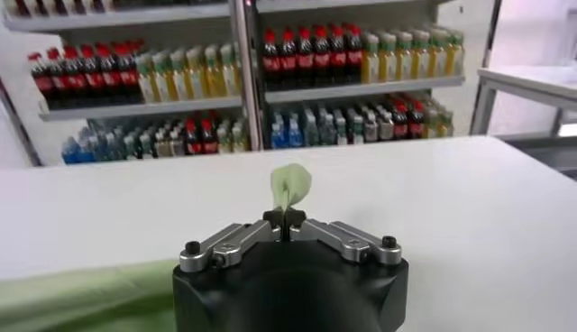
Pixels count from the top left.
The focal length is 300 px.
Between the spot at pixel 414,250 and the spot at pixel 247,88, which is at greater depth?

The spot at pixel 247,88

Between the spot at pixel 59,171 and the spot at pixel 474,186, which is at greater depth?

The spot at pixel 59,171

Between the spot at pixel 113,158 and the spot at pixel 257,161, which is at greater depth?

The spot at pixel 113,158

Estimate the distance between the camera and the spot at pixel 436,315. Report lengths in mm. Roughly is fine.

234 mm

Straight-line distance, the spot at pixel 59,171 to the spot at pixel 247,88, in mm? Roughly is fine.

761 mm

Estimate the distance that separates the spot at pixel 474,186 and the spot at pixel 257,161. Report lengths in mm. Roughly is fine.

327 mm

